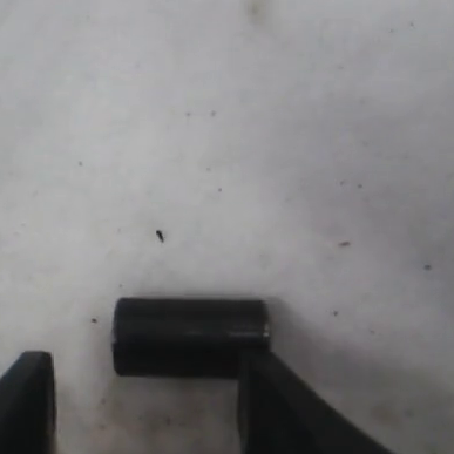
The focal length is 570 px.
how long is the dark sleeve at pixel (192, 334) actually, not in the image Approximately 3.3 cm.
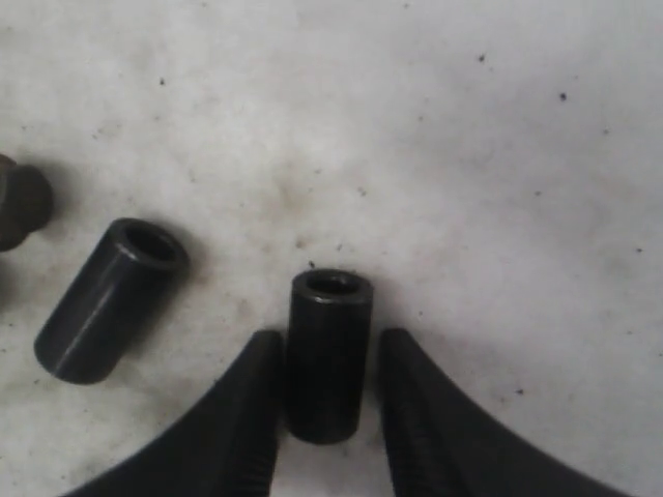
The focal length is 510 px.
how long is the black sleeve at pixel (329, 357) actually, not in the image Approximately 3.8 cm.
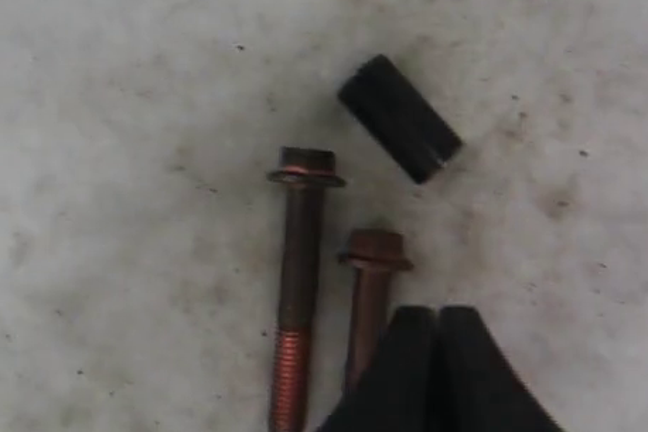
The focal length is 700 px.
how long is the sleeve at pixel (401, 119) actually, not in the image Approximately 3.5 cm.
